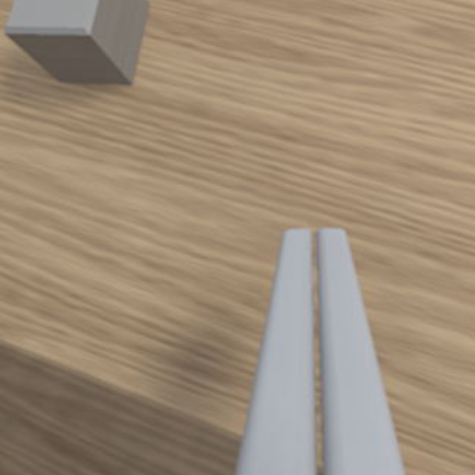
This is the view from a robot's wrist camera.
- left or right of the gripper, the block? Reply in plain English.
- From what I can see, left.
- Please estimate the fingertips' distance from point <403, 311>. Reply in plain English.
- 2.3 in from the fingertips.
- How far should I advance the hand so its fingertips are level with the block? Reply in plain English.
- 3.1 in from the fingertips.
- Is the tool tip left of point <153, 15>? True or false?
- False.
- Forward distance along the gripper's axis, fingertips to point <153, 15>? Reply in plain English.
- That'd be 4.6 in.
